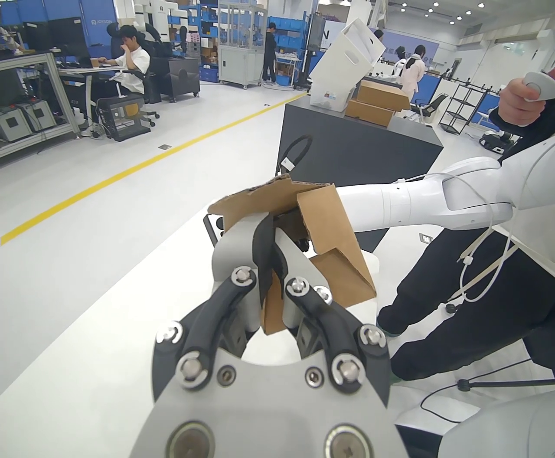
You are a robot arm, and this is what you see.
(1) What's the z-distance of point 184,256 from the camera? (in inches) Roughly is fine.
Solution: 22 inches
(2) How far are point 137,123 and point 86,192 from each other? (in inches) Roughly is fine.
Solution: 54 inches
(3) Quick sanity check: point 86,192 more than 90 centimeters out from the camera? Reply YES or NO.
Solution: YES
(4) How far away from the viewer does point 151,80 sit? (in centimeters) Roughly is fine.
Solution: 332 centimeters
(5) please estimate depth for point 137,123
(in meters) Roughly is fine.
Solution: 2.55 meters
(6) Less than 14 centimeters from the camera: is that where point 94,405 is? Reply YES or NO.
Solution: NO
